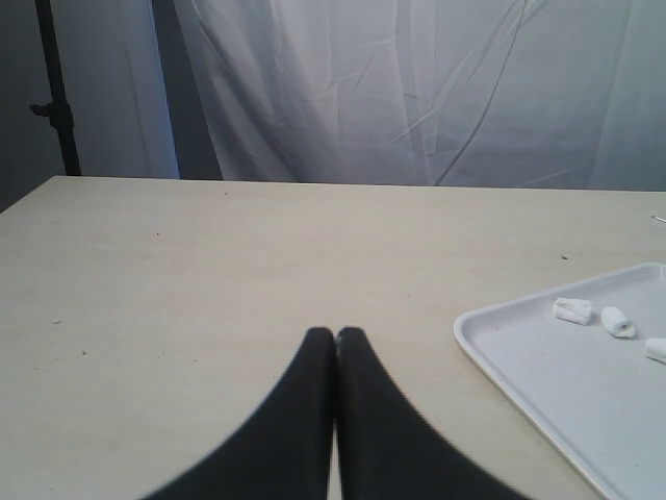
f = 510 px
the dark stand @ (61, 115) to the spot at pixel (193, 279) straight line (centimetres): 39.1
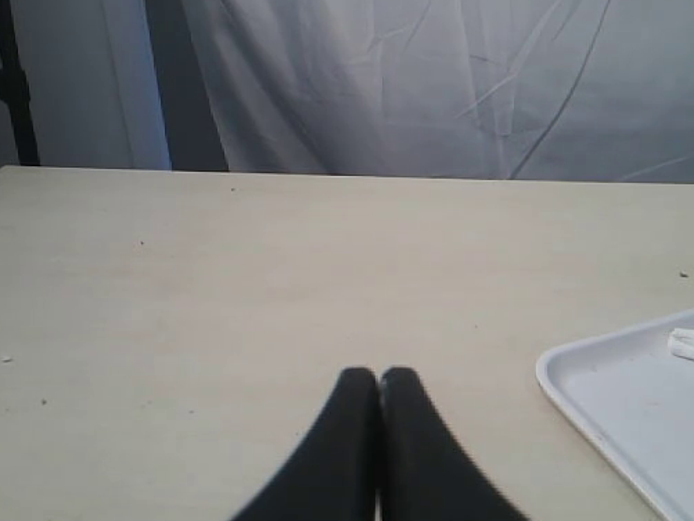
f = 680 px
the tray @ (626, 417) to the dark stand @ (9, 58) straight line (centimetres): 66.5
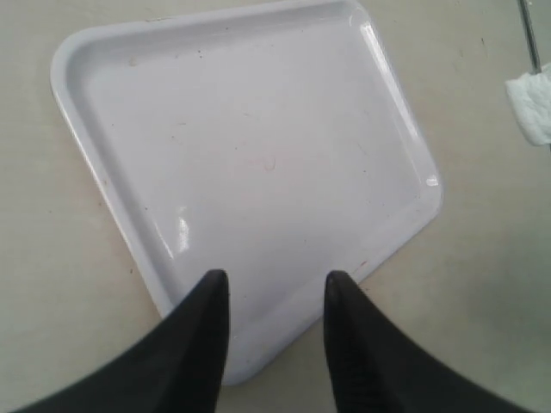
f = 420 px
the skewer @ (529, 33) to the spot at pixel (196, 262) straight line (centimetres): 57.0
